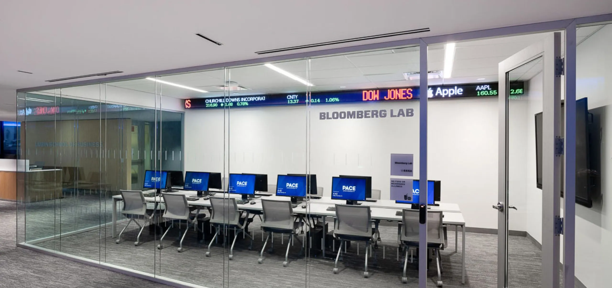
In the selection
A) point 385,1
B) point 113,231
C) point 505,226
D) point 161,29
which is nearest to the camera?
point 385,1

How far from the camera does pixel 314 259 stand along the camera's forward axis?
3.44 metres

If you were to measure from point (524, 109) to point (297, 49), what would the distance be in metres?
2.24

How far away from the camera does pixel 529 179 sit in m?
2.99

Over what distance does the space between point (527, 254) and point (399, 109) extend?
165 centimetres

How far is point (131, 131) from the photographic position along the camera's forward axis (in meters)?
4.71

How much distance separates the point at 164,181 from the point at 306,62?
2.57 m

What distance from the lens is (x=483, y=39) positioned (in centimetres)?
279

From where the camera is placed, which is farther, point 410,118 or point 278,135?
point 278,135

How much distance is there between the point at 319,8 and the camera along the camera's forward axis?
224cm

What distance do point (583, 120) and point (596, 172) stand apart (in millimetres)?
478

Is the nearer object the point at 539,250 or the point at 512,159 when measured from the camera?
the point at 539,250

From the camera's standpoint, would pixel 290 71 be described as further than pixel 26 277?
No

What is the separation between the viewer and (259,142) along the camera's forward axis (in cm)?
379

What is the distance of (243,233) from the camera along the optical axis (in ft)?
12.8

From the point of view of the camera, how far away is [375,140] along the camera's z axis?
10.4 ft

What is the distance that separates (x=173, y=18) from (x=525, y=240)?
3.49 metres

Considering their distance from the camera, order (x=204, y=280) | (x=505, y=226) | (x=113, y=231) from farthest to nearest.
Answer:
1. (x=113, y=231)
2. (x=204, y=280)
3. (x=505, y=226)

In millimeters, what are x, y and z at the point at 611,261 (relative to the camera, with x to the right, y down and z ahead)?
(2543, 982, 2691)

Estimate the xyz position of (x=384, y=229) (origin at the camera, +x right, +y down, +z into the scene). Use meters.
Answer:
(0.79, 0.86, 3.26)

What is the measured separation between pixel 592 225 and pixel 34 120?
8.06m

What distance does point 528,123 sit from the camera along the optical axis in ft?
9.86

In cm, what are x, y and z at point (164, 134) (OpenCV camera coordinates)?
(-192, -13, 439)
